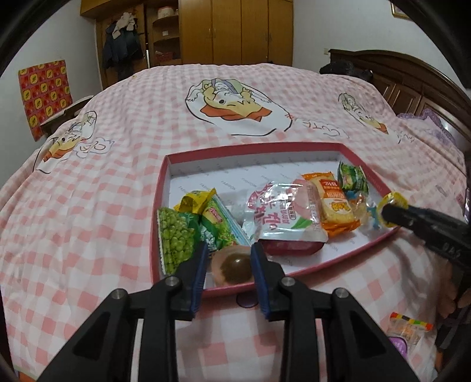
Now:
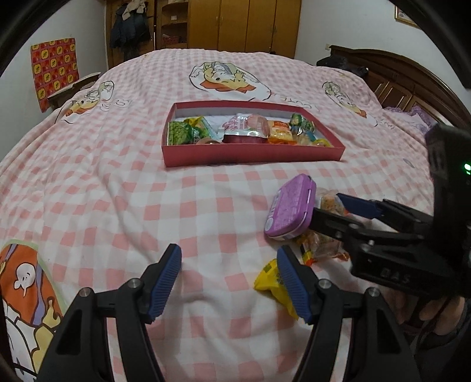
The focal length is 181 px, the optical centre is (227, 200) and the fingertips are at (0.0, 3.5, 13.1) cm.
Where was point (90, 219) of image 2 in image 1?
out of view
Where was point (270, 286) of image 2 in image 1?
out of view
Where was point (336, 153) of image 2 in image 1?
[400, 230]
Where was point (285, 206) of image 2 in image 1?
out of view
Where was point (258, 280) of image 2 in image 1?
out of view
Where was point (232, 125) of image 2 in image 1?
[268, 210]
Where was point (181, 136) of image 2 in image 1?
[184, 248]
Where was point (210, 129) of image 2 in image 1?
[231, 219]
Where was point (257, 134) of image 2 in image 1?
[314, 234]
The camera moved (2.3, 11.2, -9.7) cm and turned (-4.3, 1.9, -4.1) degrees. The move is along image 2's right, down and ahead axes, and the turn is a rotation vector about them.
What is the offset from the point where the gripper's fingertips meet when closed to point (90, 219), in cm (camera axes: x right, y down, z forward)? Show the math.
Same point in image 1: out of view, so can't triangulate
Depth by eye: about 13.8 cm
Right of the camera: about -13.3 cm
Down from the camera: about 1.8 cm
From the fingertips = (right, down, depth) - fingertips = (-13.3, 1.8, 13.8) - (0.0, 3.5, 13.1) = (-13.3, -1.7, 0.7) cm
Would the fingertips close on that exact spot? no
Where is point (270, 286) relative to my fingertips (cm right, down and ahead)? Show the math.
Same point in image 1: out of view, so can't triangulate
Depth by eye: about 11.4 cm
Right of the camera: about 3.0 cm
Down from the camera: about 6.0 cm
From the fingertips = (right, down, depth) - fingertips = (3.0, 6.0, 11.4) - (0.0, 3.5, 13.1) = (3.0, 2.5, -1.7) cm
Would the fingertips close on that exact spot? no
